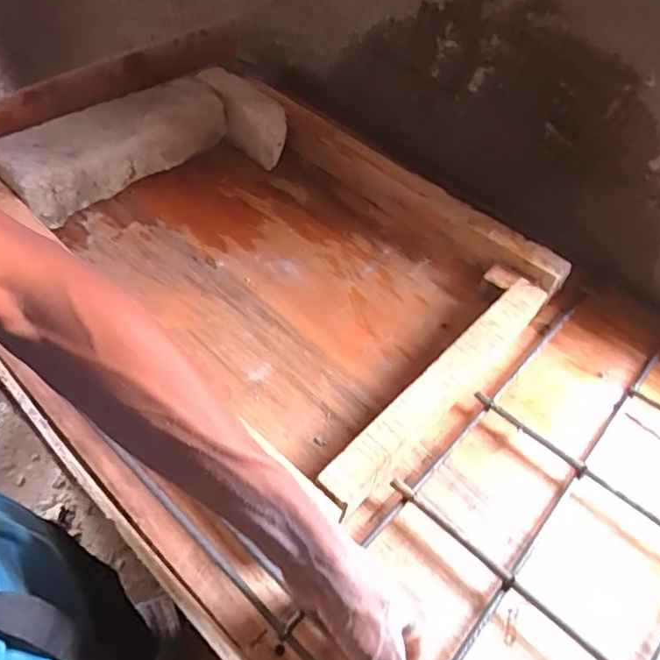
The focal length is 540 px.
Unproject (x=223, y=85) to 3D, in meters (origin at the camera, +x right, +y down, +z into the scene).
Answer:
(-0.158, -0.362, 0.780)

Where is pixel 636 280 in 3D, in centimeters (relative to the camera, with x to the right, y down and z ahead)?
(38.6, -6.2, 67.6)

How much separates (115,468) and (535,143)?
0.604 metres

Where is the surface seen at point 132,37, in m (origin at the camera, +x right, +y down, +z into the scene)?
(-0.460, -0.683, 1.225)

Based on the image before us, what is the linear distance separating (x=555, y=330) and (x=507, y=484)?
0.203m

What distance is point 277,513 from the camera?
0.328 meters

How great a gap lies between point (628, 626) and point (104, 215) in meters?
0.701

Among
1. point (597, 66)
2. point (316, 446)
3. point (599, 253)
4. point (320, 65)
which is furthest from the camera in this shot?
point (320, 65)

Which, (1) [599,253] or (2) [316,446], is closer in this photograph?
(2) [316,446]

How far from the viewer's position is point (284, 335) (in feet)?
1.950

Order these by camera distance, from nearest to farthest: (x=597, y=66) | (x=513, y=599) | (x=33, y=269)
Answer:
(x=33, y=269), (x=513, y=599), (x=597, y=66)

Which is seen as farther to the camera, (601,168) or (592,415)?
(601,168)

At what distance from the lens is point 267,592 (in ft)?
1.447

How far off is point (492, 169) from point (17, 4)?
140.8cm

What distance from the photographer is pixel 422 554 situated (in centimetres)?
46.7

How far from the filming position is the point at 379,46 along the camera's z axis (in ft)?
2.493

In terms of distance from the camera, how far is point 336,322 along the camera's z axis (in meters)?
0.608

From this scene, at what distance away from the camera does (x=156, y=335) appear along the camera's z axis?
0.312 meters

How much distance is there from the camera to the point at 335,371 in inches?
22.34

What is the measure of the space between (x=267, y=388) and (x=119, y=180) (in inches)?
14.11

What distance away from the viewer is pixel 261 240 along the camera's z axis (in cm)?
67.7

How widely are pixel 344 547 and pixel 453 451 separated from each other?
20.9cm

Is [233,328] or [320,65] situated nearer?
[233,328]
